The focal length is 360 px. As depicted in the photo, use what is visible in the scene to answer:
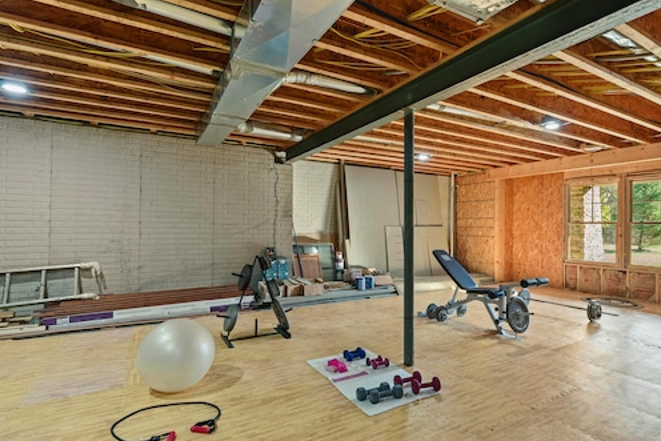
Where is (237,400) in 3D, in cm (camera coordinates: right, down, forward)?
(-66, 132, 272)

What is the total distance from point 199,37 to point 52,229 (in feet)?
13.9

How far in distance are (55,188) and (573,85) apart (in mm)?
6729

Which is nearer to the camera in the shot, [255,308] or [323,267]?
[255,308]

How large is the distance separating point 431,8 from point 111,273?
5.69 m

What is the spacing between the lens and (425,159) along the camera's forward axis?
7419 millimetres

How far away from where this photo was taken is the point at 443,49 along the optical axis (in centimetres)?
274

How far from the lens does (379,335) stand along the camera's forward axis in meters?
4.24

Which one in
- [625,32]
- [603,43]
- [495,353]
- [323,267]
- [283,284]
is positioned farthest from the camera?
[323,267]

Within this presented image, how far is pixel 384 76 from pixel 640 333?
4.29 meters

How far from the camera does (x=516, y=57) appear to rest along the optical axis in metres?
2.29

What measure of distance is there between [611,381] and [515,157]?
17.2ft

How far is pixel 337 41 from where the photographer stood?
289 centimetres

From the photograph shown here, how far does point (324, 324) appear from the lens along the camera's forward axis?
4763 mm

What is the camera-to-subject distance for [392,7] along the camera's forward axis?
2488 mm

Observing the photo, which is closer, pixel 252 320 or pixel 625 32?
pixel 625 32

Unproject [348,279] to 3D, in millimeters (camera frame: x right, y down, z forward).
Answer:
(390, 1155, 7076)

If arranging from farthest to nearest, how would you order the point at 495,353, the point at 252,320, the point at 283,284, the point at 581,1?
1. the point at 283,284
2. the point at 252,320
3. the point at 495,353
4. the point at 581,1

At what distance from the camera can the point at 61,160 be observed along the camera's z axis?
18.4 ft

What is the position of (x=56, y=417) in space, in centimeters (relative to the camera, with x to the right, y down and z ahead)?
(-179, 131, 258)

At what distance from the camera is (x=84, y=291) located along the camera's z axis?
5.68 meters

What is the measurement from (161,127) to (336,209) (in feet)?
12.0
